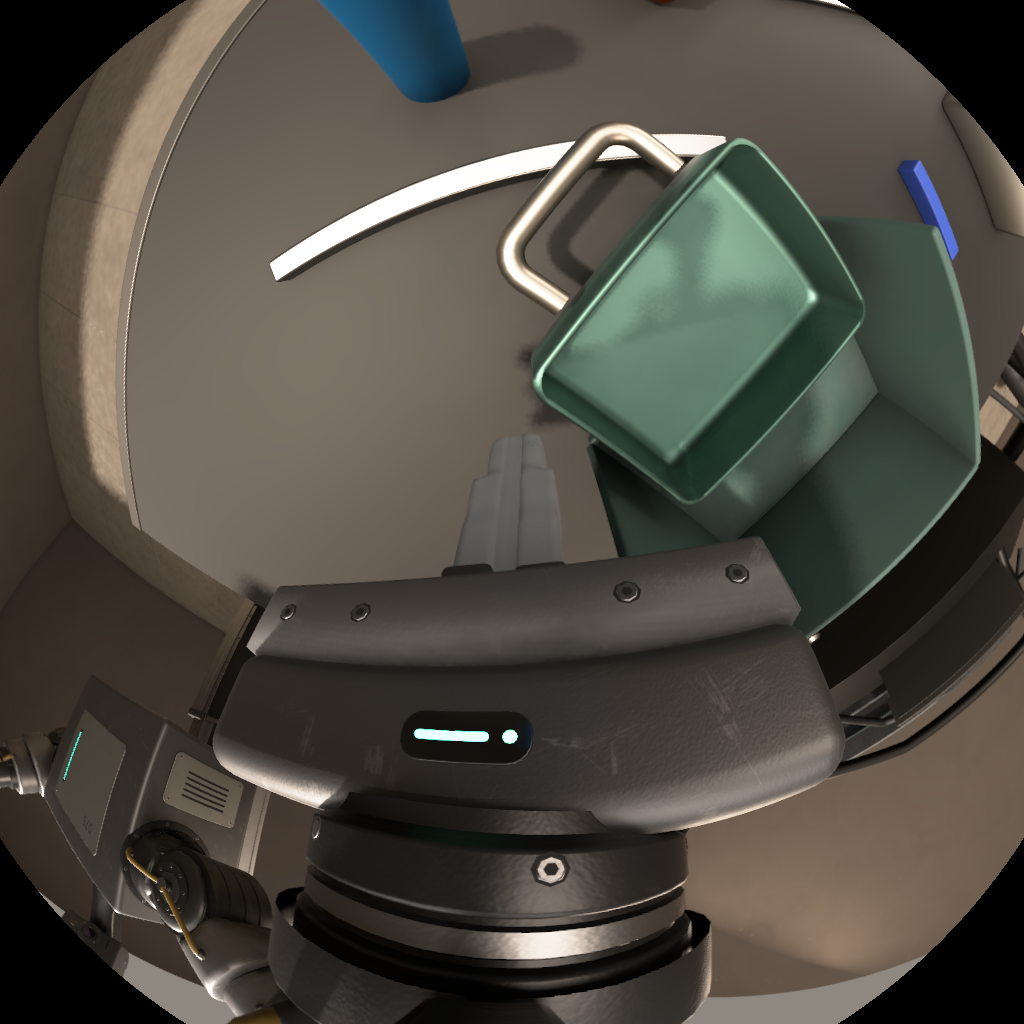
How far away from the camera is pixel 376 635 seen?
0.201 ft

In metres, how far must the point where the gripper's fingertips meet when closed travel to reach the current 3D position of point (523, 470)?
0.032

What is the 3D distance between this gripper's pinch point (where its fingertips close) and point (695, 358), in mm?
100

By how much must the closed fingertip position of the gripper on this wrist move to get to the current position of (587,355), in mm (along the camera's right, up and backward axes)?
(31, 49, -4)

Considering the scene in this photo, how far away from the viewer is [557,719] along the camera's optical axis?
0.043 meters

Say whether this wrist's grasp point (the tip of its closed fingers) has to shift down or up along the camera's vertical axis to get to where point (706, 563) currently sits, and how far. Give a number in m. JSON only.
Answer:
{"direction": "down", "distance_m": 0.032}

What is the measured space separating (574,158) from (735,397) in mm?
137

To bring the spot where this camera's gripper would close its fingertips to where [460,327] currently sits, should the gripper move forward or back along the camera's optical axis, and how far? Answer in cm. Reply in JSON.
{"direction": "forward", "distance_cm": 2.0}

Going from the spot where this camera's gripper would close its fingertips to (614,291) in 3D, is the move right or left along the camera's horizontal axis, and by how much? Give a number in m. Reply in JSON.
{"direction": "right", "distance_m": 0.041}

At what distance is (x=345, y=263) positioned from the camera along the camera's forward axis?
0.146 metres

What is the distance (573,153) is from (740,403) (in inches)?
5.45

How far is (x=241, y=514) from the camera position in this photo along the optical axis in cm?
25.1

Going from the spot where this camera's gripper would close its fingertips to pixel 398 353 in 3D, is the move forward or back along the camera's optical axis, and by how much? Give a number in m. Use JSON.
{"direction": "forward", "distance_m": 0.028}

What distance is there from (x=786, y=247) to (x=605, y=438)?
0.140 meters

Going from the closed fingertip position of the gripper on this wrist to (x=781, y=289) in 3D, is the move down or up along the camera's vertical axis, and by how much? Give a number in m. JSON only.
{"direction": "up", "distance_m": 0.087}

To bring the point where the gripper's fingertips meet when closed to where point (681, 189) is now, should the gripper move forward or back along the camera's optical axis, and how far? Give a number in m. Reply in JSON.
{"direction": "back", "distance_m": 0.068}

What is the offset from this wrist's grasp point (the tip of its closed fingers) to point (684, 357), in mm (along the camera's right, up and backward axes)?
(80, 51, -1)

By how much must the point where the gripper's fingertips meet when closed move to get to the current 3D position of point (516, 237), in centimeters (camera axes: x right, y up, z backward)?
(-0.2, 6.8, 5.3)

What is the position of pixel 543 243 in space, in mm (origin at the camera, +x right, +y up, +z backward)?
(15, 129, -143)

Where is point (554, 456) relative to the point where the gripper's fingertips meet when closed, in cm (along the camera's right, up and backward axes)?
(2.2, 1.0, -6.6)
